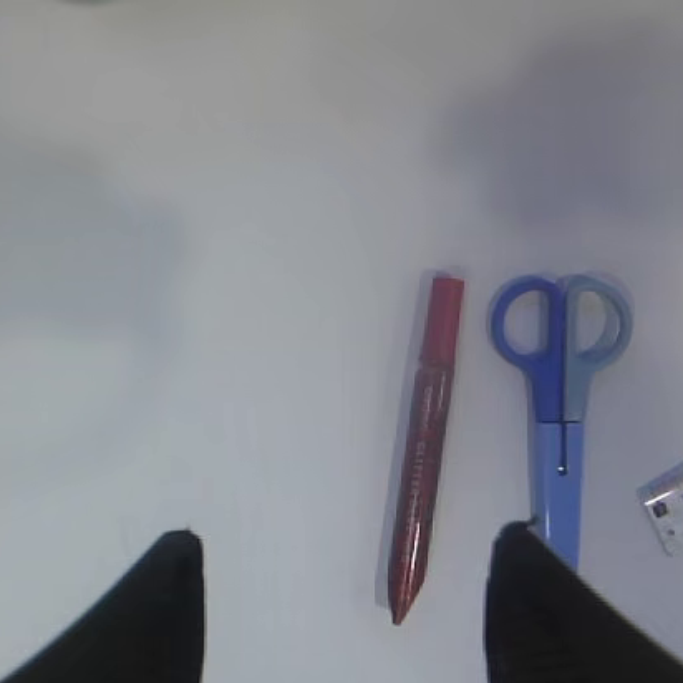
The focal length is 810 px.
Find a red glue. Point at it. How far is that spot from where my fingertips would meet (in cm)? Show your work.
Where the fingertips would meet: pixel (346, 585), depth ≈ 12.0 cm
Red glue: pixel (421, 440), depth ≈ 30.3 cm
Forward = object depth − fingertip depth = 30.3 − 12.0 = 18.3 cm
Right of the fingertips ≈ 3.1 cm
Down from the fingertips ≈ -0.6 cm
Total distance = √(forward² + right² + down²) = √(18.3² + 3.1² + (-0.6)²) = 18.6 cm
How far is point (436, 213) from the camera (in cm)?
31.1
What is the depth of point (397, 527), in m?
0.307
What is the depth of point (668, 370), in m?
0.324
